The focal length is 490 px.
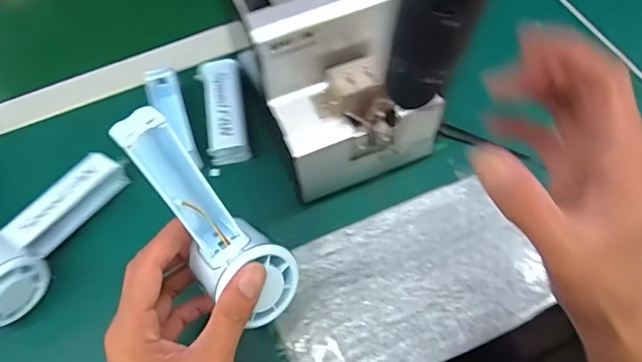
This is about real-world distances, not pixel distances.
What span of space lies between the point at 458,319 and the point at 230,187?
22.4cm

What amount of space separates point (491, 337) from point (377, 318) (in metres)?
0.083

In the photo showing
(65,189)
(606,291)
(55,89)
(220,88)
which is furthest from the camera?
(55,89)

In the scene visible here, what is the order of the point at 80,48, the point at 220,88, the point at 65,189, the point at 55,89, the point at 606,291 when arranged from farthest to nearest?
the point at 80,48 → the point at 55,89 → the point at 220,88 → the point at 65,189 → the point at 606,291

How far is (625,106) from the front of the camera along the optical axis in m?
0.235

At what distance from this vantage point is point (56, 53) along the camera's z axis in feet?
8.401

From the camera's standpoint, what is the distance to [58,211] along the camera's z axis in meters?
0.394

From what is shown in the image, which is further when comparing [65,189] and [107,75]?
[107,75]

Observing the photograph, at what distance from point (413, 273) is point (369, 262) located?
0.035 m

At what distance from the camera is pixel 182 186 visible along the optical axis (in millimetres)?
305

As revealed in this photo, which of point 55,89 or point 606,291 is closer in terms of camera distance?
point 606,291

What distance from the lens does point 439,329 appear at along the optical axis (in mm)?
356

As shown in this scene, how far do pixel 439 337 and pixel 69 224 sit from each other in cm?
30.8

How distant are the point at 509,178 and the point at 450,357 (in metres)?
0.175

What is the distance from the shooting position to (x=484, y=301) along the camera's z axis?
36.5cm

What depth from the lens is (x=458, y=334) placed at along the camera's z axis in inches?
13.94

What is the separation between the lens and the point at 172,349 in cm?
28.2

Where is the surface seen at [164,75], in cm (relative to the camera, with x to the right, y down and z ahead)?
(-14.7, -9.9, 46.0)

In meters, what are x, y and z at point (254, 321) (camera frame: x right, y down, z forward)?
(-0.043, 0.090, 0.314)

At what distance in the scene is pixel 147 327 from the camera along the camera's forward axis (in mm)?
278

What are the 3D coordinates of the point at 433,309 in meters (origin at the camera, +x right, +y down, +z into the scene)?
(0.084, 0.096, 0.365)

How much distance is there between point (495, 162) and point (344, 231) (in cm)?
18.8

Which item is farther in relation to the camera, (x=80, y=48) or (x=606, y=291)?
(x=80, y=48)
